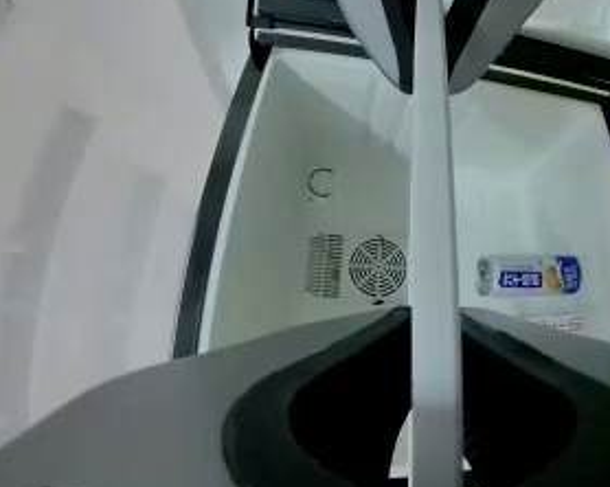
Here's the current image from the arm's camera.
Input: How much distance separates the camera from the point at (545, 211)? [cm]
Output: The point at (545, 211) sits about 41.4 centimeters away.
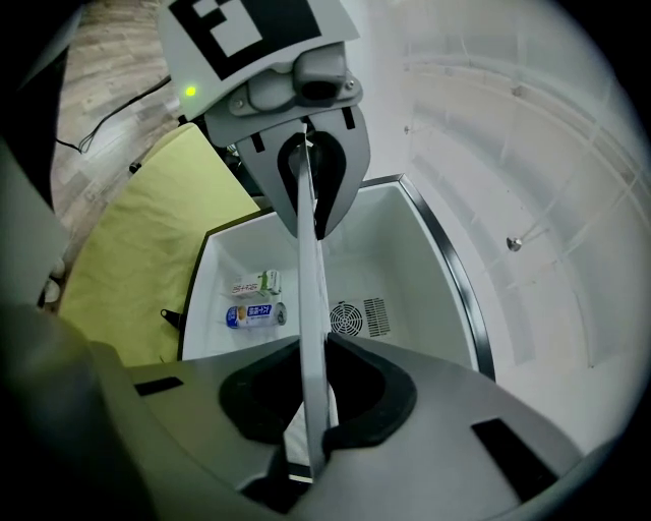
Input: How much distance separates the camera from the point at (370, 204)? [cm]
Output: The point at (370, 204) sits about 27.7 centimeters away.
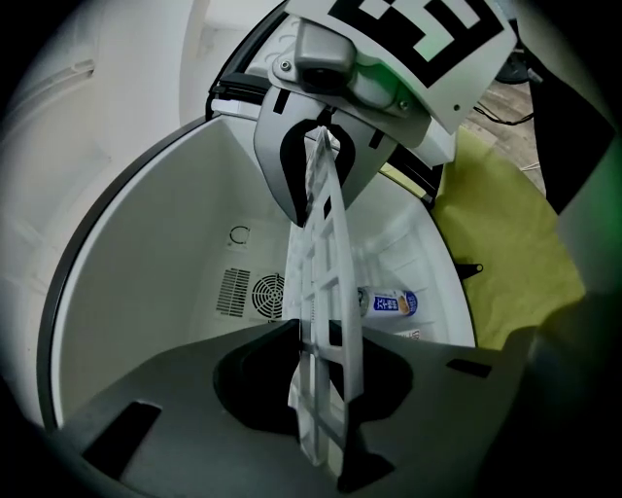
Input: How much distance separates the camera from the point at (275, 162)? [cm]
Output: The point at (275, 162) sits about 9.7 centimeters away.
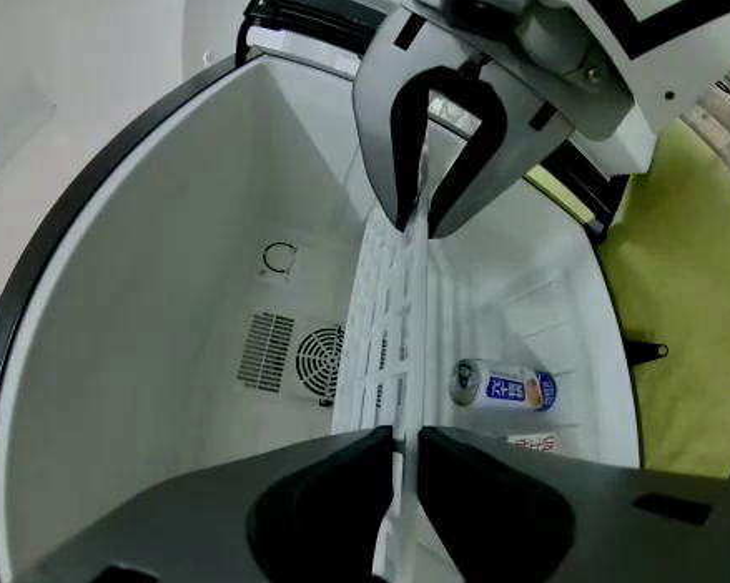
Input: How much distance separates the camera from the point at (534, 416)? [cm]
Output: The point at (534, 416) sits about 24.3 centimeters away.
